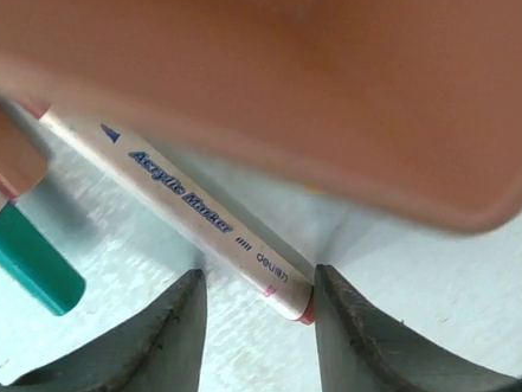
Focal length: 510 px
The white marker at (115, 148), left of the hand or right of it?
left
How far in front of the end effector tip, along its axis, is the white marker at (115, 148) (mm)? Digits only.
9
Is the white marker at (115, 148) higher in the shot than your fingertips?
yes
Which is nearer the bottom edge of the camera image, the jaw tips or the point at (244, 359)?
the point at (244, 359)
